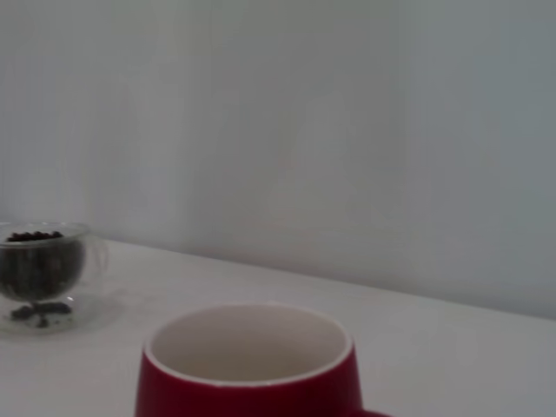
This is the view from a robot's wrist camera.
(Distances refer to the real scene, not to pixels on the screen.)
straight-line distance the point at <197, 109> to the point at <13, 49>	12 in.
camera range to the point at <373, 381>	15 in.
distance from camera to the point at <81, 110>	27 in.
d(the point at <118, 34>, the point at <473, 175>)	17 in.
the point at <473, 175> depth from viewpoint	20 in.
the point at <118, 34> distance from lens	25 in.
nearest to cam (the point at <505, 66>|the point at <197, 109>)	The point at <505, 66>.
